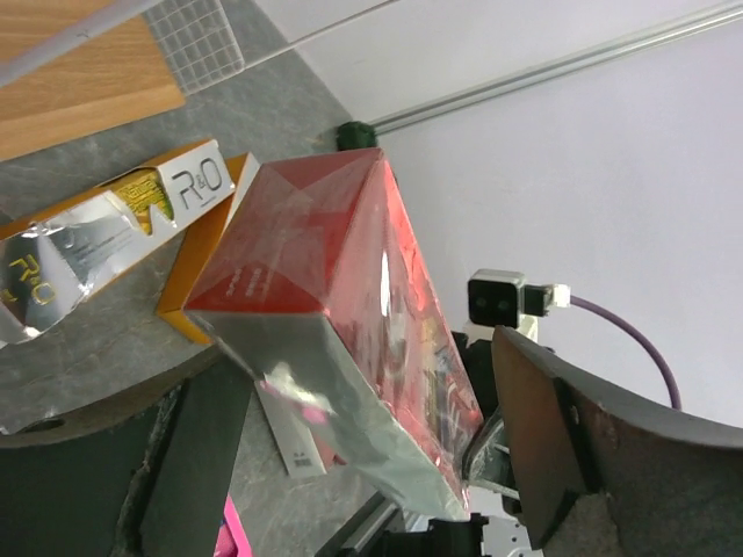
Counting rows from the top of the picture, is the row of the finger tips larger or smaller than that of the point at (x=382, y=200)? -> larger
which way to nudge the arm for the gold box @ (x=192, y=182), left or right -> left
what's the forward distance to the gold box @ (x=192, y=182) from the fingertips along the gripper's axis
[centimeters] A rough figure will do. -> 20 cm
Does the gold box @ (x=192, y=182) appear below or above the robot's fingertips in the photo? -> above
